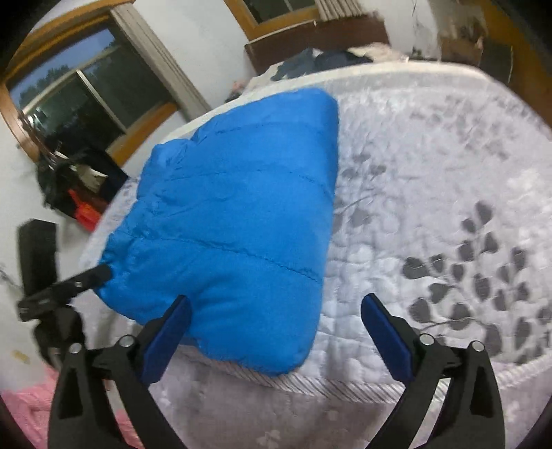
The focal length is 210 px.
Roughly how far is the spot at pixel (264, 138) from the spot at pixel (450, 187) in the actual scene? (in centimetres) 20.3
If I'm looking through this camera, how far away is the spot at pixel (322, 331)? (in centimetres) 15.7
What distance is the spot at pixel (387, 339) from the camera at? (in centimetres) 7.6
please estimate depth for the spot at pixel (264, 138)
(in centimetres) 17.0
